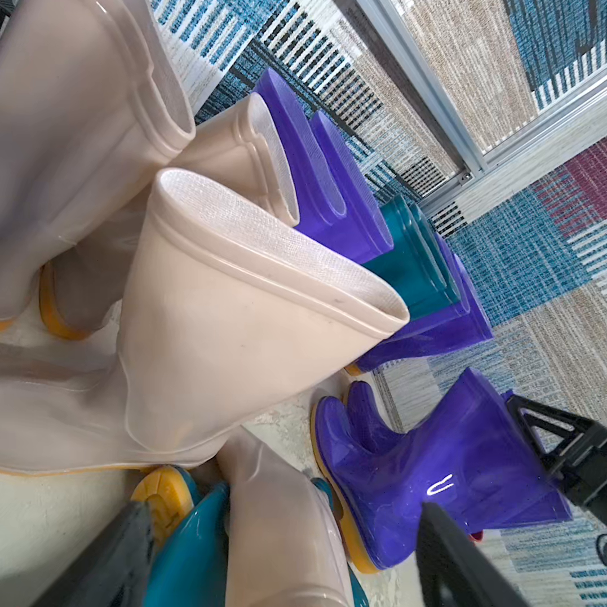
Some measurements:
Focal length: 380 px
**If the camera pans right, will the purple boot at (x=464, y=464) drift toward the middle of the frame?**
Yes

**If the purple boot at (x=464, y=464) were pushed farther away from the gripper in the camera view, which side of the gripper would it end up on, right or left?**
Right

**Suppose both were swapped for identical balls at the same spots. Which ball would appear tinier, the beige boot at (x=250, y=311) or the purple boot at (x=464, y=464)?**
The purple boot

